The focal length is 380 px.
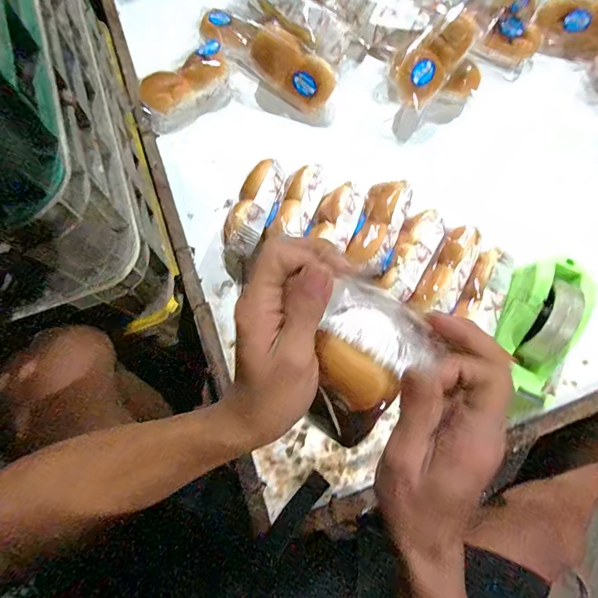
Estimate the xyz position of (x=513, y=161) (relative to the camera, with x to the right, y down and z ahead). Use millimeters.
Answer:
(344, -221, 597)

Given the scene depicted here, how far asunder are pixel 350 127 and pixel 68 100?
1.343 ft

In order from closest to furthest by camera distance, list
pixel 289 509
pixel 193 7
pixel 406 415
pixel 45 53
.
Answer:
1. pixel 406 415
2. pixel 45 53
3. pixel 289 509
4. pixel 193 7

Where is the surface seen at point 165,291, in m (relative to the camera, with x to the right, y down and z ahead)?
(-0.186, -0.011, 0.522)

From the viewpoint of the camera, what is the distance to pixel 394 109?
60.5 cm

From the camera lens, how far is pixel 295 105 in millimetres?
593

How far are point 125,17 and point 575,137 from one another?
0.819m

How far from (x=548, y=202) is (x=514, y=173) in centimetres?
6.8

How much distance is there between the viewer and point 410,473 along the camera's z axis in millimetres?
216

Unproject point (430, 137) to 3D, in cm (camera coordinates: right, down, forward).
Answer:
(21.4, -26.3, 60.1)

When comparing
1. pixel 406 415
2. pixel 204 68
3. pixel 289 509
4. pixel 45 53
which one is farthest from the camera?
pixel 204 68

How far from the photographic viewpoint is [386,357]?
228mm

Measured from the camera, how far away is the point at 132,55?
2.145 feet

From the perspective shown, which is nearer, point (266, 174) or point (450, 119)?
point (266, 174)

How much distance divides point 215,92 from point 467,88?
41.5 centimetres

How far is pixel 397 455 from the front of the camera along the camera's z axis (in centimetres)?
22.1

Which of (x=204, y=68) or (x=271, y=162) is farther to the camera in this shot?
(x=204, y=68)

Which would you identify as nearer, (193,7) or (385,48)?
(385,48)

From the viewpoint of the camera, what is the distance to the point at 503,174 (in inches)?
23.20

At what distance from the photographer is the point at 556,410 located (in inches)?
19.00

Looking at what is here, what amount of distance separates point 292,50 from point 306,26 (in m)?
0.038

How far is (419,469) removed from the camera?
0.702 ft

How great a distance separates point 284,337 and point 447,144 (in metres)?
0.535
